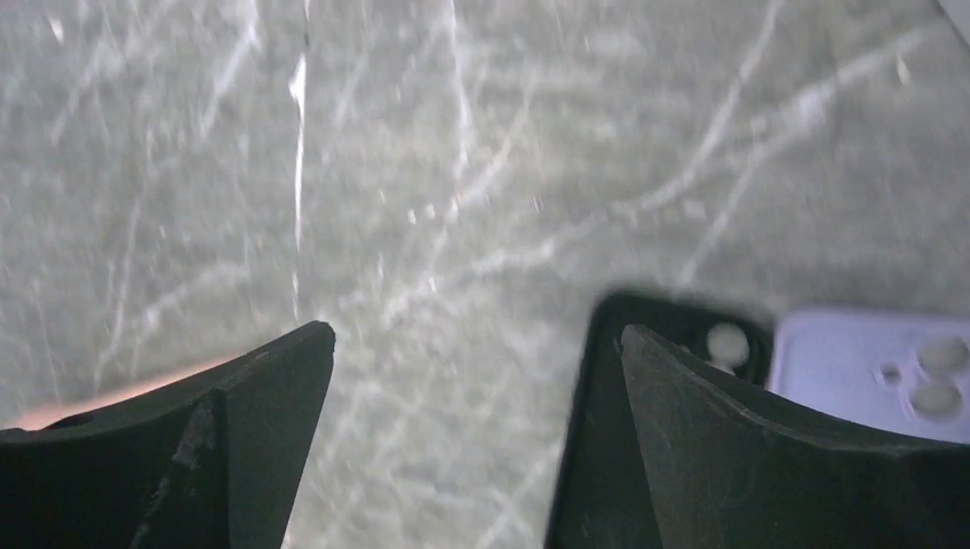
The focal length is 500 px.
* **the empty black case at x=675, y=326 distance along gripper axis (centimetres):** 4
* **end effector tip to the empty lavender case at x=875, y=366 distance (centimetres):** 16
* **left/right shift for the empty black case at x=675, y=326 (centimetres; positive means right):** +8
